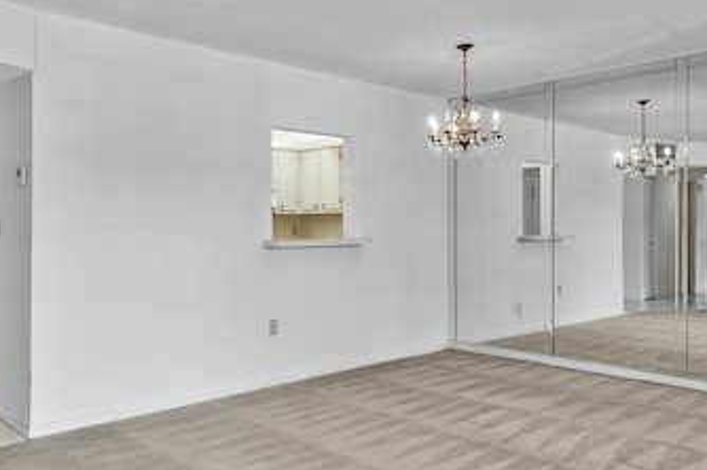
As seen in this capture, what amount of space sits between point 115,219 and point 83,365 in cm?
101

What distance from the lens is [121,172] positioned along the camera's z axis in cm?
422

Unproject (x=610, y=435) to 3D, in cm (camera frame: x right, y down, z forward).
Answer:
(161, 127, 418)

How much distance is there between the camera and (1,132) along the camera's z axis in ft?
13.8

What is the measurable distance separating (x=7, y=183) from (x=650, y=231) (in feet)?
18.2

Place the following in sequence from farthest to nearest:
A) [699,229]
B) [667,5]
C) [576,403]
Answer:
[699,229] → [576,403] → [667,5]

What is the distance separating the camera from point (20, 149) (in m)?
3.95

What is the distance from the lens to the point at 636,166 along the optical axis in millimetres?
6116

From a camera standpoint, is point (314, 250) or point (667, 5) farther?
point (314, 250)

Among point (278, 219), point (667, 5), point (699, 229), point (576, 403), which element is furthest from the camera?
point (278, 219)

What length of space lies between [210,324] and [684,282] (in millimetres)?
4110

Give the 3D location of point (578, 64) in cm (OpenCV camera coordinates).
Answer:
(192, -147, 561)

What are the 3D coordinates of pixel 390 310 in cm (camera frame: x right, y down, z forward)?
(34, 75, 634)

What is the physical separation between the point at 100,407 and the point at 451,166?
446 cm

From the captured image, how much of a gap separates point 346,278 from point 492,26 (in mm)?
2557

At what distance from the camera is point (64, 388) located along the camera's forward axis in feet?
12.9

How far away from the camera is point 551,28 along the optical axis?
4563 mm

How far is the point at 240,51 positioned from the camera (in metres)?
4.89

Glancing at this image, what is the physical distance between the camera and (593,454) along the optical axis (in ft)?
12.5

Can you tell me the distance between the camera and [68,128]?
3944 mm

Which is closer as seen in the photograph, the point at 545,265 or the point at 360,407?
the point at 360,407

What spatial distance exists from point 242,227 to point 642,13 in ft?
10.5
